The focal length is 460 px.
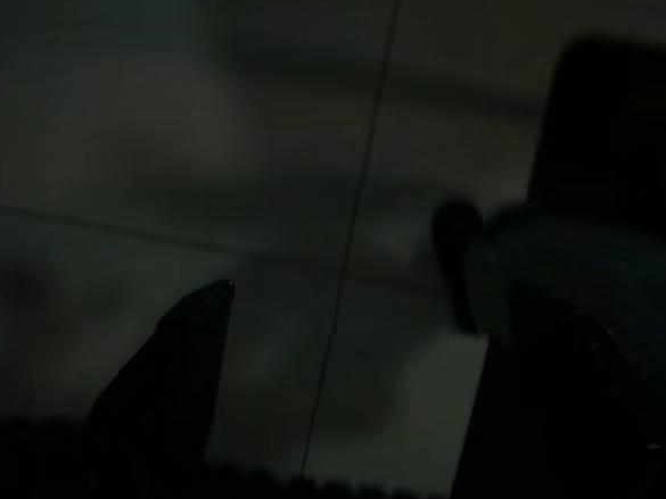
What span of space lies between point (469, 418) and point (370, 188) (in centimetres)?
35.8

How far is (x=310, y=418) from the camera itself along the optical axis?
2.116ft

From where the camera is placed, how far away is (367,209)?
1.961ft

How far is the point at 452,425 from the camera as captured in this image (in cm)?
64.9

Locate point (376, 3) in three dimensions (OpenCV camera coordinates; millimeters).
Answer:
(53, -301, 550)

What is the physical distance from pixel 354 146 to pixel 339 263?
0.507 feet

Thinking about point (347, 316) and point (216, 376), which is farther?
point (347, 316)

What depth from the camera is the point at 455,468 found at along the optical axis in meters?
0.659

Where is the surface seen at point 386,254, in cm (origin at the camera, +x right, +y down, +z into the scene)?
(7.1, 0.6, 60.7)

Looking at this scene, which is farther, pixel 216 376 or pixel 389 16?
pixel 389 16

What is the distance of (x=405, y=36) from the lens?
0.558m

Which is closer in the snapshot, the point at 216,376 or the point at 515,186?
the point at 216,376

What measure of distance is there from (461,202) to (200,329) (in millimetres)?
549

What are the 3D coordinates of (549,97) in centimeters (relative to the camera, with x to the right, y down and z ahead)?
(27.6, -19.5, 57.2)

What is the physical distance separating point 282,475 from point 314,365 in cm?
17.4

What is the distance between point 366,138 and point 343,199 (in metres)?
0.084

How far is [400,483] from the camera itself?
66.2 centimetres

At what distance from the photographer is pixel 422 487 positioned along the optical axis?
0.663 m

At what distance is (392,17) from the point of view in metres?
0.553

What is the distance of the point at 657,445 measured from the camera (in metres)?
0.064

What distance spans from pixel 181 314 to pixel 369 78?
21.02 inches
